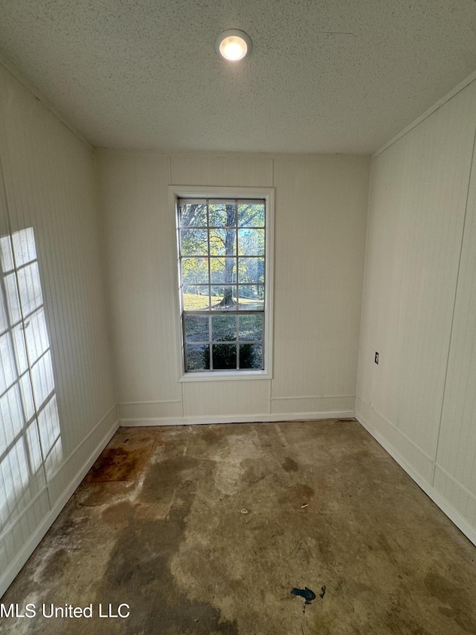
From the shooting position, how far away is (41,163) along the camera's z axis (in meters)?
1.74

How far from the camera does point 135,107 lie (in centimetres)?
187

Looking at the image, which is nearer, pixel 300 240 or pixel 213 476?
pixel 213 476

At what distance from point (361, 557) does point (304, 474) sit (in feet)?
2.21

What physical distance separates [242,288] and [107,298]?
1380mm

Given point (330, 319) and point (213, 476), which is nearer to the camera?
point (213, 476)

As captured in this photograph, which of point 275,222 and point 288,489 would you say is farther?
point 275,222

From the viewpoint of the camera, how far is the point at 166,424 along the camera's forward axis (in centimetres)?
290

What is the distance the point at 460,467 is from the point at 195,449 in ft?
6.59

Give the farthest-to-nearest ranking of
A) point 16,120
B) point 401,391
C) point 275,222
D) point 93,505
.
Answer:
point 275,222, point 401,391, point 93,505, point 16,120

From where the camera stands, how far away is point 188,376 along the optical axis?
9.51 feet

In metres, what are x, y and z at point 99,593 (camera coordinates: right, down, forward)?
(-0.71, 1.41, 1.36)

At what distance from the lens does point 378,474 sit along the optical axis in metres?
2.15

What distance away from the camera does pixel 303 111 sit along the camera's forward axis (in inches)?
75.1

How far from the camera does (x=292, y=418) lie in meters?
2.98

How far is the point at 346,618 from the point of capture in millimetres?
1247

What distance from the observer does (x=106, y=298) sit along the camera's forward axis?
268 centimetres

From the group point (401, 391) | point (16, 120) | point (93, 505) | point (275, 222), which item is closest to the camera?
point (16, 120)

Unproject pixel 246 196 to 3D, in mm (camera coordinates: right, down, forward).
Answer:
(88, -1215, 2705)

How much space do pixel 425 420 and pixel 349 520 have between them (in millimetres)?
911

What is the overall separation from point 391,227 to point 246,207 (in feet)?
4.52

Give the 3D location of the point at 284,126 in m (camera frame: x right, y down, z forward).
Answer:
(0.37, -1.50, 2.12)

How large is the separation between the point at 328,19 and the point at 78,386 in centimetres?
270
